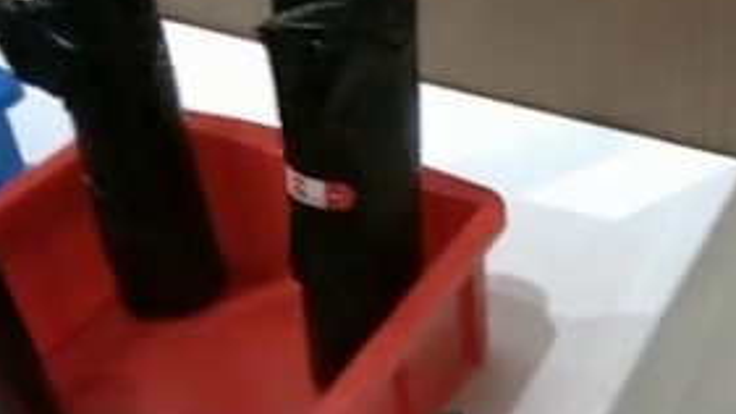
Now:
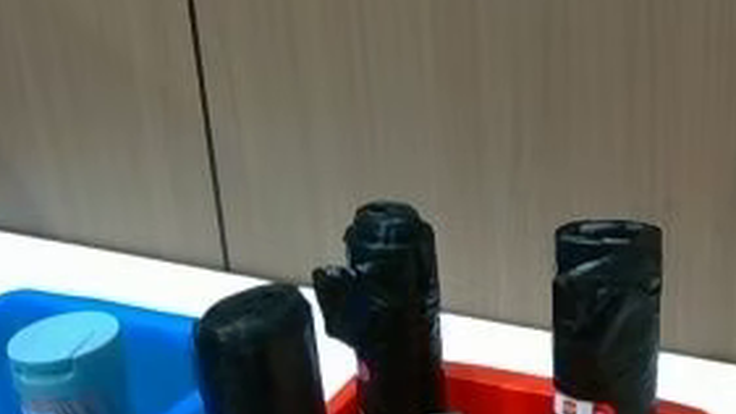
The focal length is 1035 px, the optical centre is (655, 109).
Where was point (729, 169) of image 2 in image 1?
out of view
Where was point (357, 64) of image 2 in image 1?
out of view
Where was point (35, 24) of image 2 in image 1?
out of view
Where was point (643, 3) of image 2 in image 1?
out of view
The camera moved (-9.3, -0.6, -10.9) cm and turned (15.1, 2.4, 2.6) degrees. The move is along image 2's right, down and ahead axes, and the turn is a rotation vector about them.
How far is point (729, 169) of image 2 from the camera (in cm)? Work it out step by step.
In image 1: out of view, so can't triangulate
Depth ~ 60.1 cm
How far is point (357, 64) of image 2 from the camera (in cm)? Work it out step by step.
In image 1: out of view, so can't triangulate
Depth ~ 65.5 cm
